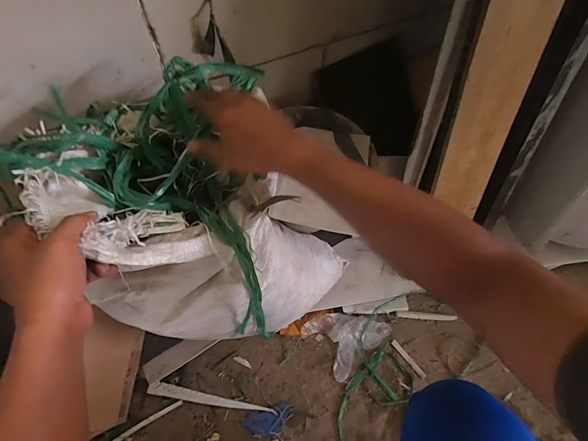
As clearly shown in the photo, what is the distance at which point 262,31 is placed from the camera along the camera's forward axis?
0.62 meters

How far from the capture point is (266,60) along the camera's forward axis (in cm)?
67.2

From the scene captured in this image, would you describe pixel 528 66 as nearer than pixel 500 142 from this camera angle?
Yes

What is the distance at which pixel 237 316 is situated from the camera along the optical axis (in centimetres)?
56.9

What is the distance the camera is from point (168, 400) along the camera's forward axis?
752 millimetres

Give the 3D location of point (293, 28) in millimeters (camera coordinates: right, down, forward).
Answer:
(-1, -369, 649)

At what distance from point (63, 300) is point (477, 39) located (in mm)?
572

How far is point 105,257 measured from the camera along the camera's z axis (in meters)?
0.35

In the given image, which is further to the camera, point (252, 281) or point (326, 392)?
point (326, 392)

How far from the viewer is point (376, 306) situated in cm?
85.0

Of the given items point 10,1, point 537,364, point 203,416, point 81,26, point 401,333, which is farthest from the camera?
point 401,333

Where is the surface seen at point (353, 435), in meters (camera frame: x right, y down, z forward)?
(0.127, 0.455, 0.727)

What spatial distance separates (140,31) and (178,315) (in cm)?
43.2

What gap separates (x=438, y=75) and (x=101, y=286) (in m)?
0.61

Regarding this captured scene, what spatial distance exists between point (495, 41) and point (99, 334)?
2.706 ft

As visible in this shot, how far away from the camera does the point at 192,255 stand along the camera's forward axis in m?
0.42

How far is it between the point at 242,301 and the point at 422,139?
0.44 m

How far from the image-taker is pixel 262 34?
629 millimetres

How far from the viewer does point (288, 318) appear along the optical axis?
0.67 meters

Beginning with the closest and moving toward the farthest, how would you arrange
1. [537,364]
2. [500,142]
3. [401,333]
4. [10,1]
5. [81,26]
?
[537,364], [10,1], [81,26], [500,142], [401,333]

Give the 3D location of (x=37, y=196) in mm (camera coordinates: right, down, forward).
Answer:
(-260, -25, 356)

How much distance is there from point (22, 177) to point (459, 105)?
23.09 inches

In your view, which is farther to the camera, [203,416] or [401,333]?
[401,333]
